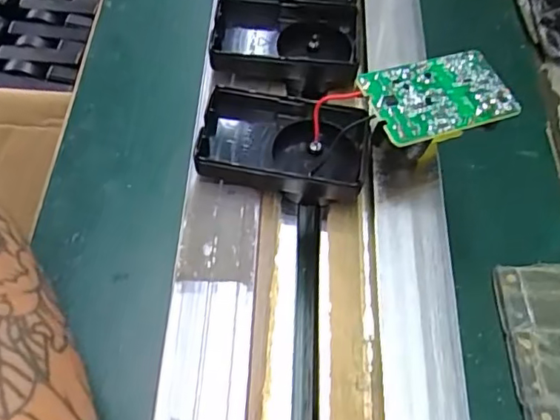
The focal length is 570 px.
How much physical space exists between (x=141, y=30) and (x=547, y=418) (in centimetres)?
31.6

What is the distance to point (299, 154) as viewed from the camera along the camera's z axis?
0.261 meters

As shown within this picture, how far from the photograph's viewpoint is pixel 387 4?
2.706 ft

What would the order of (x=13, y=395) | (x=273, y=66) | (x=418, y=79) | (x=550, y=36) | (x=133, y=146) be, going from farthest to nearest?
(x=550, y=36) → (x=133, y=146) → (x=273, y=66) → (x=418, y=79) → (x=13, y=395)

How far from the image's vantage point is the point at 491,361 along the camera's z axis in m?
0.275

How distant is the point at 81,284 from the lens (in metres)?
0.282

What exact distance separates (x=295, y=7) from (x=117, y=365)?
19.7 centimetres

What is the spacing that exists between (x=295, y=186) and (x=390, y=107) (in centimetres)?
5.0

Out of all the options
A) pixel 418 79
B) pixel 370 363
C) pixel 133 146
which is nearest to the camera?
pixel 370 363

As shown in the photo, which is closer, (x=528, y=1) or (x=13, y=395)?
(x=13, y=395)

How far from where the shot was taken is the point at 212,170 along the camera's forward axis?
23.4 centimetres

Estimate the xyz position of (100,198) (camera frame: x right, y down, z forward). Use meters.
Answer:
(-0.098, -0.006, 0.308)

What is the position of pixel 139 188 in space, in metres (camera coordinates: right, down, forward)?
(-0.079, -0.012, 0.317)

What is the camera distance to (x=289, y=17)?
0.289m

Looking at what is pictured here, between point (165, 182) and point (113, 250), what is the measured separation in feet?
0.164

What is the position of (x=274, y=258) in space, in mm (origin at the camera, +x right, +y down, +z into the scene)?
(-2, 20, 236)

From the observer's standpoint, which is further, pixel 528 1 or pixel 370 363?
pixel 528 1

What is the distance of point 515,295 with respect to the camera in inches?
11.11

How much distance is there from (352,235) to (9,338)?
0.136 metres

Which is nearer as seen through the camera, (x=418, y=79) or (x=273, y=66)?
(x=418, y=79)

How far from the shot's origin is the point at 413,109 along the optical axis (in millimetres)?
231

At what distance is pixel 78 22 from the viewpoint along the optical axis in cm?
44.0

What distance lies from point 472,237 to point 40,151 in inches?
11.46
